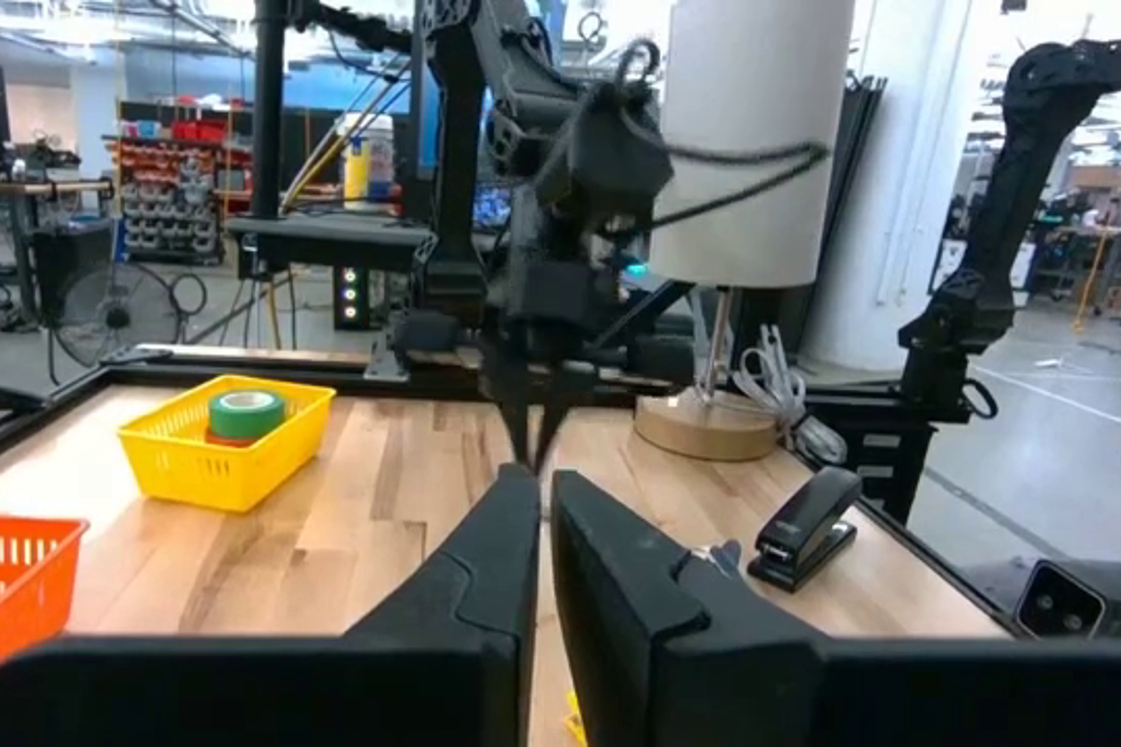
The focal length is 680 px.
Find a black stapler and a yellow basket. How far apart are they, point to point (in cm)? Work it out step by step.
Black stapler: at (802, 540), depth: about 42.4 cm
Yellow basket: at (189, 469), depth: about 47.1 cm
Difference in the image plane: about 41.0 cm
Depth difference = 47.1 - 42.4 = 4.7 cm
Total distance = sqrt(difference in the image plane^2 + depth difference^2) = sqrt(41.0^2 + 4.7^2) = 41.3 cm
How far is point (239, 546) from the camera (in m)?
0.44
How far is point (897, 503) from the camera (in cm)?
78.8
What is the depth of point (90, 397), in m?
0.64
